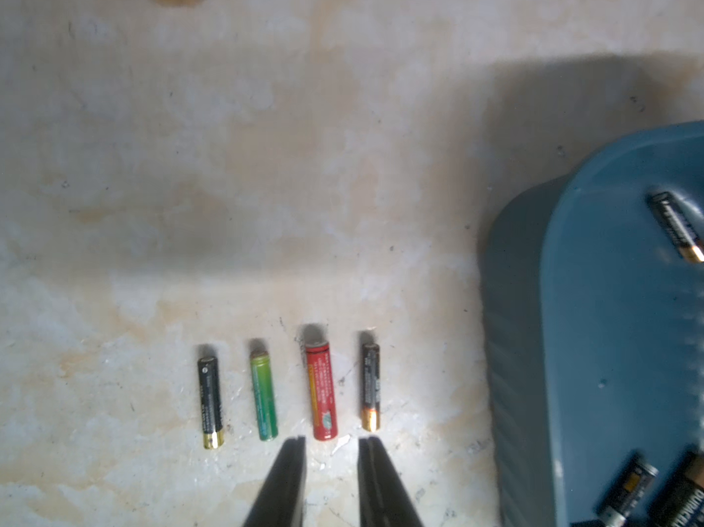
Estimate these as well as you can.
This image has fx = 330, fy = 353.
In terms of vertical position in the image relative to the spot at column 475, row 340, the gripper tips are further down.
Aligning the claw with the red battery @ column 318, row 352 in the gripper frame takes 1.2cm left and 2.5cm down.
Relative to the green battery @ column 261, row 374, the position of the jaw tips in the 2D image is lower.
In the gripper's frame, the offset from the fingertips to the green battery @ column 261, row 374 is 4.1cm left, 3.6cm down and 6.6cm forward.
